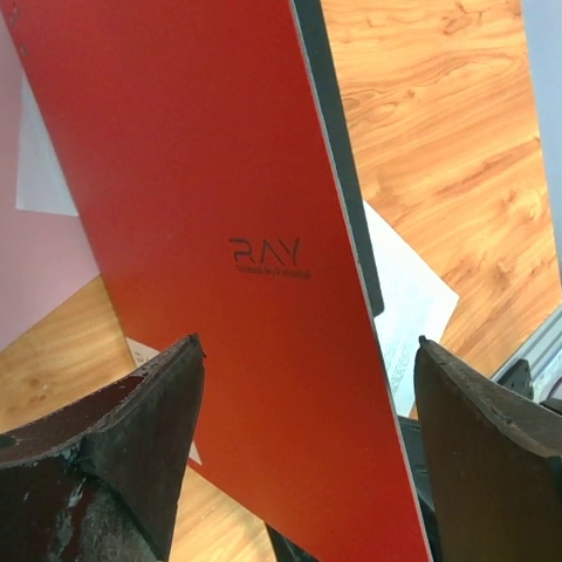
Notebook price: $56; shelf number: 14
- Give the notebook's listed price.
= $56
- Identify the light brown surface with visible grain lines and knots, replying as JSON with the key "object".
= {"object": "wood-grain surface"}
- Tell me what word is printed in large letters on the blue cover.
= The cover is red rather than blue, and the large letters on it read "RAY".
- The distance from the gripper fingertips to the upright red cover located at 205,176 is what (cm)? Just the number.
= 8.1
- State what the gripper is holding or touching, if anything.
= The flat panel with lettering on it is between the gripper's jaws, but it isn't clear whether they are touching it.
